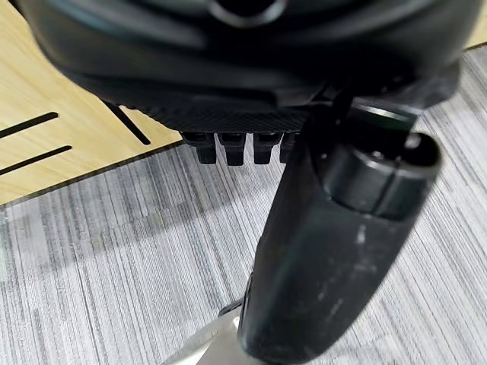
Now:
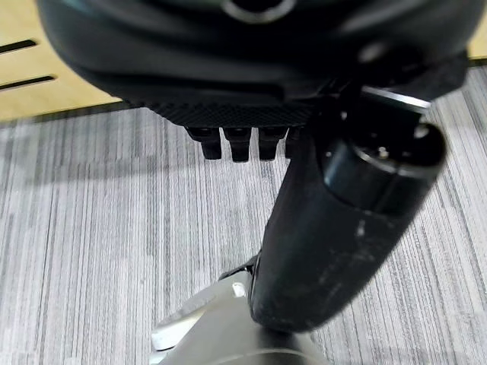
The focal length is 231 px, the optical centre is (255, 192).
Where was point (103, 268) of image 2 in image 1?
[168, 338]
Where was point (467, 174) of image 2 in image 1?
[475, 151]
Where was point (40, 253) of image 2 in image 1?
[88, 345]
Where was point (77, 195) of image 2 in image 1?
[110, 267]
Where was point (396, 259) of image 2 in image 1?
[445, 243]
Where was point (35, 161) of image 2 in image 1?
[45, 243]
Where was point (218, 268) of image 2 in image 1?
hidden
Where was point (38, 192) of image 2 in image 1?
[60, 276]
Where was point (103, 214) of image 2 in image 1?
[147, 280]
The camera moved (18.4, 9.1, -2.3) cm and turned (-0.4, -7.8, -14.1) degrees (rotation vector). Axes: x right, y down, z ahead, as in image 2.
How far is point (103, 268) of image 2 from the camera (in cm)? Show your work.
Match in image 1: (168, 338)
Lens distortion: small
Without the rotation = (168, 338) rotated by (0.4, 7.8, 14.1) degrees = (172, 308)
Disparity in x = 172 - 103 = 69 px
Pixels from centre = 172 - 255 = -83 px
Depth = (focal length * move right - pixels from centre * move ahead) / disparity = (231 * 18.4 - (-83) * (-2.3)) / 69 = (4250.4 - 190.9) / 69 = 4059.5 / 69 = 58.8 cm
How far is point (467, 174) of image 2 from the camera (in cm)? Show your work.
Match in image 1: (475, 151)
Lens distortion: small
Without the rotation = (475, 151) rotated by (0.4, 7.8, 14.1) degrees = (549, 211)
Disparity in x = 549 - 467 = 82 px
Pixels from centre = 549 - 255 = 294 px
Depth = (focal length * move right - pixels from centre * move ahead) / disparity = (231 * 18.4 - 294 * (-2.3)) / 82 = (4250.4 - (-676.2)) / 82 = 4926.6 / 82 = 60.1 cm
